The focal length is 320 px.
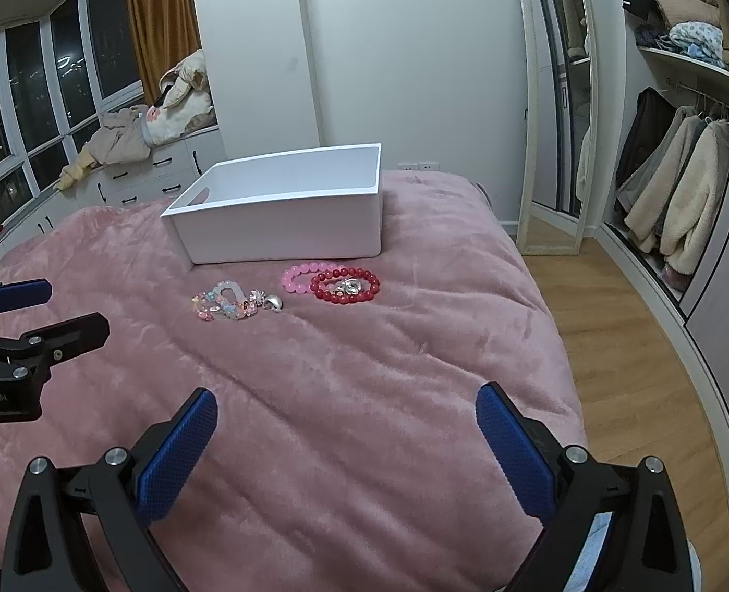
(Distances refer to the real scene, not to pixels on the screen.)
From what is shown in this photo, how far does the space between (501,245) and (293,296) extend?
263mm

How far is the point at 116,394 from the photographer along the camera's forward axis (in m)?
0.262

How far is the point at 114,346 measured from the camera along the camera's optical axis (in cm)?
31.8

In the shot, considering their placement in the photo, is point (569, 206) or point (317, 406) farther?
point (569, 206)

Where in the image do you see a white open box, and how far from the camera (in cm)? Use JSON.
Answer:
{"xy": [285, 224], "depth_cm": 37.1}

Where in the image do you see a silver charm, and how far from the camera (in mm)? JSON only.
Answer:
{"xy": [272, 303], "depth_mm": 354}

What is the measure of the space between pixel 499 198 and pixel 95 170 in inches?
89.83

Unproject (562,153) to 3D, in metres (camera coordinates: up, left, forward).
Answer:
(0.902, -1.280, 1.608)

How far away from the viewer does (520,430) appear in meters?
0.079

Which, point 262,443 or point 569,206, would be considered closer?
point 262,443

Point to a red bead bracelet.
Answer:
(326, 292)

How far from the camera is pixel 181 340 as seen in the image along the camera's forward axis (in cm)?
32.2

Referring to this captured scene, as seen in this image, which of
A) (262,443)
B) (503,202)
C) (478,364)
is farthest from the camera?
(503,202)

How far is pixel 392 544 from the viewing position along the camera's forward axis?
16.7 cm

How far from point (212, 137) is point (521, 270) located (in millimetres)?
1537

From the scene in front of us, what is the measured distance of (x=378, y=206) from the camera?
1.157 ft

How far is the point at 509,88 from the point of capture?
99.6 cm

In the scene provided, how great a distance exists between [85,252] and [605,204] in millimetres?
2042

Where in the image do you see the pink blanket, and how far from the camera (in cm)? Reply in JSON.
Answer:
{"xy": [400, 365], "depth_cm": 27.3}

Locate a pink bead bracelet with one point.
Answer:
(298, 276)

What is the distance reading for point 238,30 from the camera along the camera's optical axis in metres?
0.755

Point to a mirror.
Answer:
(556,104)

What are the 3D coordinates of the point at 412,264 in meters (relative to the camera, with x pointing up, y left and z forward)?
(0.037, -0.056, 0.370)
